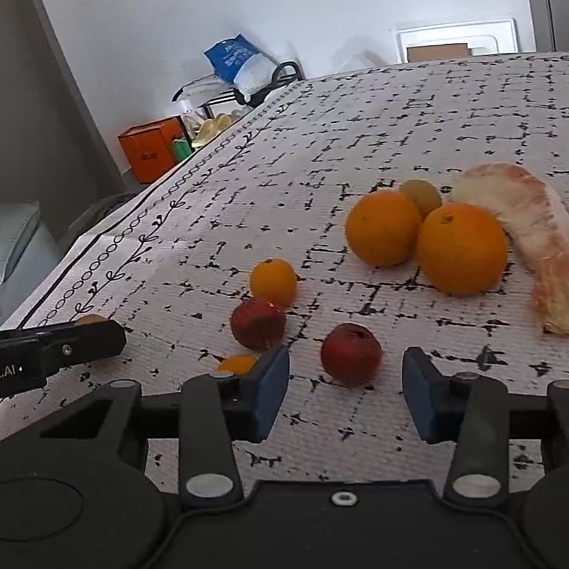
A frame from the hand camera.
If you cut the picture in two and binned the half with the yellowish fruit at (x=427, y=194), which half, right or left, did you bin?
Right
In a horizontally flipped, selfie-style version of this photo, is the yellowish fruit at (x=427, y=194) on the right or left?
Left
